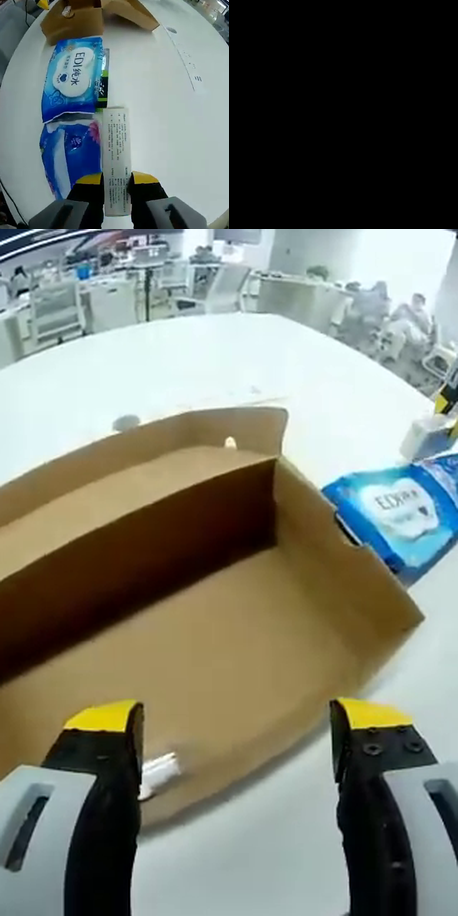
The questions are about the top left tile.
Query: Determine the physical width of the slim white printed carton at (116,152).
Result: It's about 2.8 cm across.
